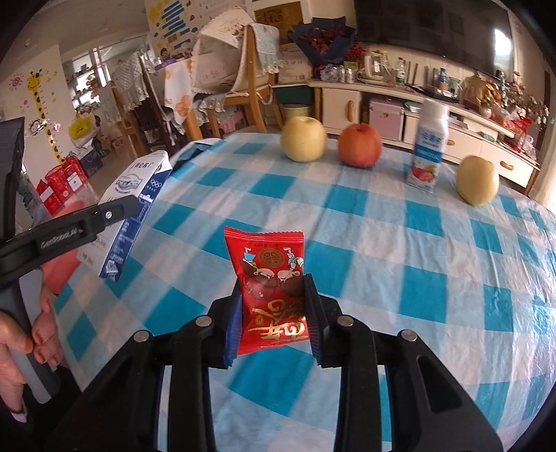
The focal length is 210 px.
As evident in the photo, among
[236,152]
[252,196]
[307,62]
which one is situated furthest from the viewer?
[307,62]

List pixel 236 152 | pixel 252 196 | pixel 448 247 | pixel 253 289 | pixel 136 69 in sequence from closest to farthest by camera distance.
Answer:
pixel 253 289, pixel 448 247, pixel 252 196, pixel 236 152, pixel 136 69

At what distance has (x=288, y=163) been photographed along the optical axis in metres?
0.357

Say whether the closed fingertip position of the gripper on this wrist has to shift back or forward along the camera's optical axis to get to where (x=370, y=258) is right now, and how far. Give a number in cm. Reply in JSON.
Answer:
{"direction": "forward", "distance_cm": 7.3}

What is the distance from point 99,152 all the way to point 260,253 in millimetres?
3507

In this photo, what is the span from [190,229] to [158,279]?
3.23 inches

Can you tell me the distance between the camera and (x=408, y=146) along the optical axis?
108.1 cm

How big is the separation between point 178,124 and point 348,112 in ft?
3.688

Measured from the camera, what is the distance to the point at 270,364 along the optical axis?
14.4cm

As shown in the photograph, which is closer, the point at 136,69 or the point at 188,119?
the point at 136,69

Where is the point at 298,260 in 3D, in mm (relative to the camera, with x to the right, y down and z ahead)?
(12, 17, 108)

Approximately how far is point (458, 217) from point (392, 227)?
0.119m

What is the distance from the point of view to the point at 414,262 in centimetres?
18.8

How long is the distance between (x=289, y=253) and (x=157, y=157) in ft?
0.568

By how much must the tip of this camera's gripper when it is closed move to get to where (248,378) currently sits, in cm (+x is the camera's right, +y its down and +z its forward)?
(-2.2, 8.3, 0.7)

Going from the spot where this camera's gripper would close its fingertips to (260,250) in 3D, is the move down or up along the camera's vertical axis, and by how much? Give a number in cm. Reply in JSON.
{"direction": "up", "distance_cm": 2.5}

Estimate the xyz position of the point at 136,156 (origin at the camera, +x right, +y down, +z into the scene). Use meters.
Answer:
(-1.452, -0.735, 1.804)

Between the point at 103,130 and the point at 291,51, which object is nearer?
the point at 291,51

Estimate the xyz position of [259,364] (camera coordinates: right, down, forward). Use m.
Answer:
(-0.013, 0.110, 0.145)

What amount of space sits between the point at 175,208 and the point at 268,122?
172.6cm

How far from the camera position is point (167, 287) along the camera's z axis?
0.680 ft

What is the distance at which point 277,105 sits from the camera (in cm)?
147.4

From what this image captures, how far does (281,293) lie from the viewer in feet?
0.352

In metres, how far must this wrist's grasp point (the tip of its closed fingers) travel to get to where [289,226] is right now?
0.127

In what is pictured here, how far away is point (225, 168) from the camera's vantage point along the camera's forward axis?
1.228 ft

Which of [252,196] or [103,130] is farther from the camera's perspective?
[103,130]

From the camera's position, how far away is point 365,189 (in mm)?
281
